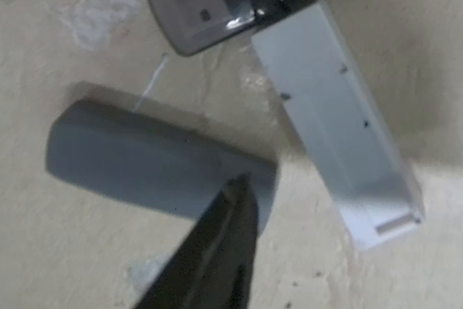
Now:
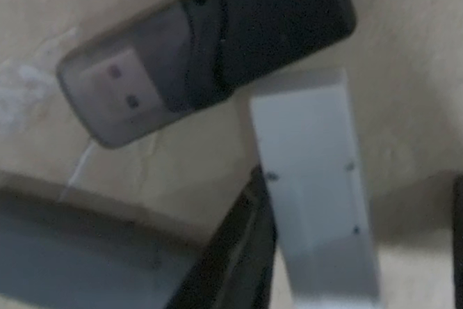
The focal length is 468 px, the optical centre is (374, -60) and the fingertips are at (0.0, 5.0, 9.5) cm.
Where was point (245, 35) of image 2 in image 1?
out of view
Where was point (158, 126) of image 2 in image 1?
[224, 37]
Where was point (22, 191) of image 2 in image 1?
[103, 101]
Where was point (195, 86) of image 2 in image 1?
[258, 2]
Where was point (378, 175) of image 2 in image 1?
[405, 90]
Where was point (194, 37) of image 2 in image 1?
out of view
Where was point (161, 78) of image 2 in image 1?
out of view
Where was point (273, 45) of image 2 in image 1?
out of view
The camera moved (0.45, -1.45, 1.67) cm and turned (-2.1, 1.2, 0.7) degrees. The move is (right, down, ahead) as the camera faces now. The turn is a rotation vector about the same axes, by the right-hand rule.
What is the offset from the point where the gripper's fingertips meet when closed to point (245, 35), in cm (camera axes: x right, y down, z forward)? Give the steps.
In image 1: out of view, so can't triangulate
Depth by eye ~ 7.8 cm
Right of the camera = (x - centre x) * depth / focal length = (245 - 374) * 7.8 / 468 = -2.1 cm
Down from the camera = (y - centre y) * depth / focal length = (35 - (-60)) * 7.8 / 468 = 1.6 cm
Offset = (right, down, depth) - fingertips = (-2.1, 1.6, 7.8) - (0.0, 5.0, 9.5) = (-2.1, -3.4, -1.7) cm
Would closing now pinch that exact spot? no
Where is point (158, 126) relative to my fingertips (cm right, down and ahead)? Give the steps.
In image 1: (224, 37)
Lens distortion: small
With the camera's turn undone = (224, 37) rotated by (2.1, -1.2, -0.7) degrees = (215, 22)
Parallax in y = 22 - 126 = -104 px
Pixels from centre = 22 - (-60) = 82 px
Depth = (focal length * move down - pixels from centre * move ahead) / parallax = (468 * (-1.45) - 82 * 1.67) / (-104) = (-678.6 - 136.94) / (-104) = -815.54 / (-104) = 7.8 cm
Right of the camera ~ -3.6 cm
Down from the camera ~ 2.9 cm
Offset = (right, down, depth) - fingertips = (-3.6, 2.9, 7.8) - (0.0, 5.0, 9.5) = (-3.6, -2.1, -1.7) cm
Would closing now pinch that exact spot? no
